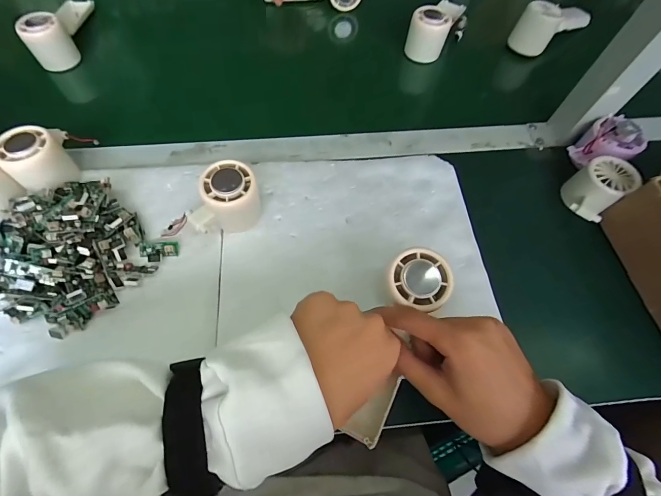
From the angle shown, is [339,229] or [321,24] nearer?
[339,229]

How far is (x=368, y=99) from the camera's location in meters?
1.007

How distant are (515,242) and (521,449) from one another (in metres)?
0.333

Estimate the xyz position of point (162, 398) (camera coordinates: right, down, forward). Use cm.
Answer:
(-9.3, 8.3, 18.0)

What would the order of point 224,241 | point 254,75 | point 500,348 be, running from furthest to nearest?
point 254,75 → point 224,241 → point 500,348

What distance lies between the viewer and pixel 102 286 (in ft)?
1.017

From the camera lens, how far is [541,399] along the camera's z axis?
0.232m

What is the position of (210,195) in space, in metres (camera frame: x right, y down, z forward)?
(-0.114, -0.049, 0.311)

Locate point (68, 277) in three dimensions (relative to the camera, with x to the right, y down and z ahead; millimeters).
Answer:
(-239, 27, 293)

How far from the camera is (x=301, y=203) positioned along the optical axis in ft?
1.236

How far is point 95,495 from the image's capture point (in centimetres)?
14.9

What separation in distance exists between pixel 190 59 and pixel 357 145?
0.635m

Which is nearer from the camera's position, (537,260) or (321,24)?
(537,260)

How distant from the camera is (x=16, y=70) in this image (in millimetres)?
720

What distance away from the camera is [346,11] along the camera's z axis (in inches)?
22.46

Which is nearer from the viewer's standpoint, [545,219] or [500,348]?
[500,348]

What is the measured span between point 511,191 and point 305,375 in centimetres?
43.0

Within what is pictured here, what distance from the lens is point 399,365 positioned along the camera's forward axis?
269mm

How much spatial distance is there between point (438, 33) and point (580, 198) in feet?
0.941

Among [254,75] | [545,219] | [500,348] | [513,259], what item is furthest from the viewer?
[254,75]

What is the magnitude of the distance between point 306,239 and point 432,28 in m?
0.352

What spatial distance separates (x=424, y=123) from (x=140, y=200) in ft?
2.566

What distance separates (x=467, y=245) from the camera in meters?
0.368
